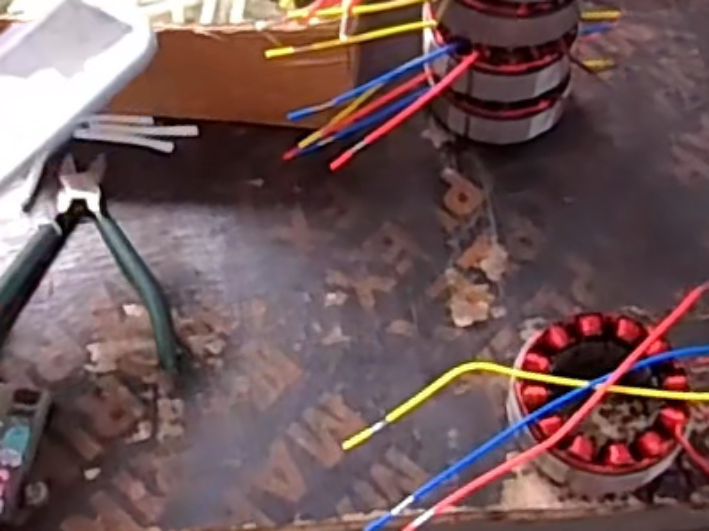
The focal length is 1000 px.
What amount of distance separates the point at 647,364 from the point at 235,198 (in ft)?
0.827

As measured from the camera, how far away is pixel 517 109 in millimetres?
574

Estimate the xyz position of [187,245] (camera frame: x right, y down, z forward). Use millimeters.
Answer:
(-94, -11, 571)

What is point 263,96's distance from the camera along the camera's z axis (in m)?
0.601

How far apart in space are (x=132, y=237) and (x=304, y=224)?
0.319 ft

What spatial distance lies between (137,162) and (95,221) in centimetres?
4.6

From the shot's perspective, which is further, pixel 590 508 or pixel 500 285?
pixel 500 285

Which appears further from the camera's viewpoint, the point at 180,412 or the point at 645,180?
the point at 645,180

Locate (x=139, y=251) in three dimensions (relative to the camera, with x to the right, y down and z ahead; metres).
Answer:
(-0.120, -0.008, 0.565)

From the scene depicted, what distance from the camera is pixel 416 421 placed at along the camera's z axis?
509mm

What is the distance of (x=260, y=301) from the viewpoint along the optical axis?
21.64 inches

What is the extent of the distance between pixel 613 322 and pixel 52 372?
292mm

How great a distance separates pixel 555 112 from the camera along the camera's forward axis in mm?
600

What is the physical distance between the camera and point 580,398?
1.551 feet

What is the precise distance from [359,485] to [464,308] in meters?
0.115

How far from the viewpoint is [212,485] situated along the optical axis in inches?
19.53

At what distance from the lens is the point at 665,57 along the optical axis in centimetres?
63.1

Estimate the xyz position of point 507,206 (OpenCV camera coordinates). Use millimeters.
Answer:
(89, -34, 578)

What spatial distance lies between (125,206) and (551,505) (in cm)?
29.0

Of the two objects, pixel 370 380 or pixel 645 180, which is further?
pixel 645 180

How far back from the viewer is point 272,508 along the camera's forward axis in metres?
0.489
